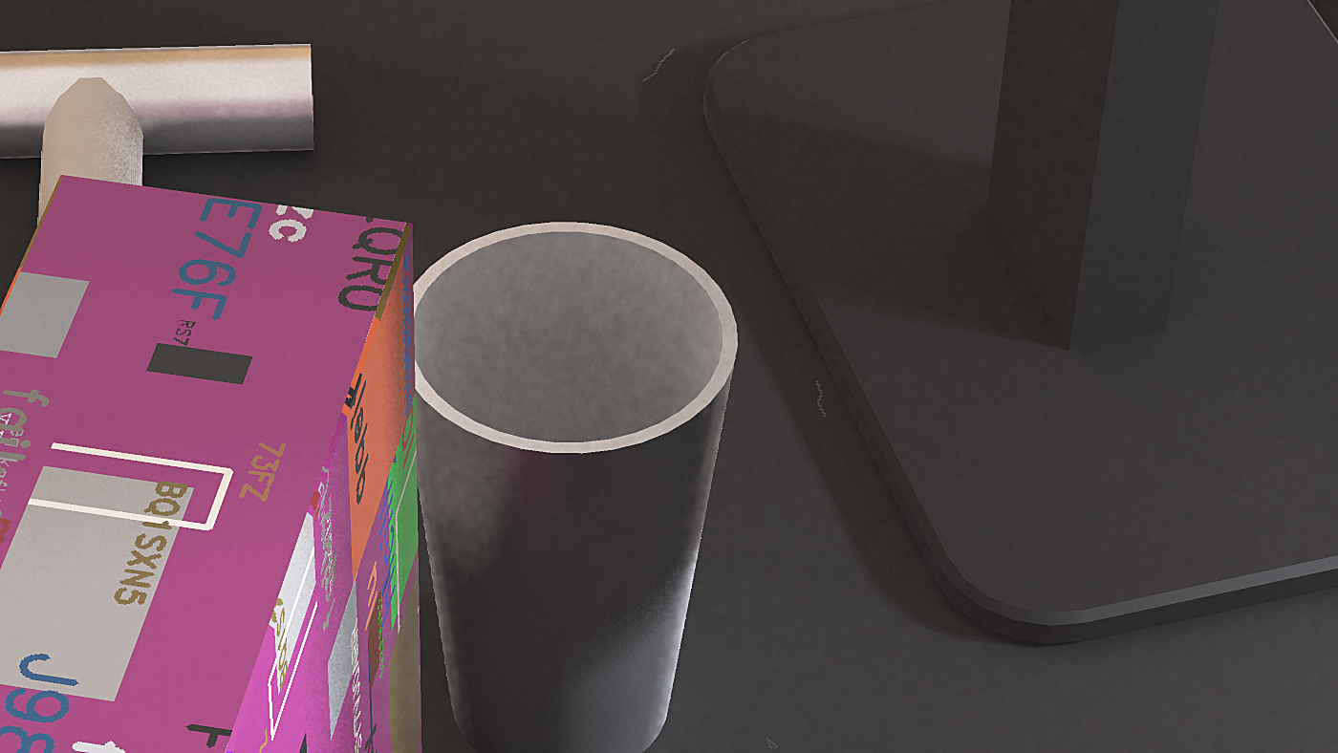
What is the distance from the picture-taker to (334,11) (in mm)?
1016

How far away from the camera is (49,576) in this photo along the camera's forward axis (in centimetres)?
53.3

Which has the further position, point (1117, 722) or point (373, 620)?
point (1117, 722)

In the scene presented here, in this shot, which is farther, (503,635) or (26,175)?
(26,175)

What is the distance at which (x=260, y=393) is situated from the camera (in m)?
0.561

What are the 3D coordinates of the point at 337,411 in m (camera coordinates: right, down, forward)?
(-0.049, 0.005, 0.559)

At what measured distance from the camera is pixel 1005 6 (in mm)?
1011

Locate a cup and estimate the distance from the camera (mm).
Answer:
(566,521), 756 mm

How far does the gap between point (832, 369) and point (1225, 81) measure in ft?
0.493

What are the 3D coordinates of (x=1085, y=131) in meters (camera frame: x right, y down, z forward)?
(0.096, -0.056, 0.876)

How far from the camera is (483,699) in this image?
31.89 inches

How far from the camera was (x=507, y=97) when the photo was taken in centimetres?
99.2

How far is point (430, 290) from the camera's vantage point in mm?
775

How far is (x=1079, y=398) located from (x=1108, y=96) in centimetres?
8.0

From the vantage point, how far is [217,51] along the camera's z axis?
3.150 ft

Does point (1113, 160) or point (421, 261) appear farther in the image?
point (421, 261)

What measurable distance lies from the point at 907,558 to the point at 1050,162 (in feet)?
0.337

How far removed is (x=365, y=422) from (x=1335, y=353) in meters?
0.398
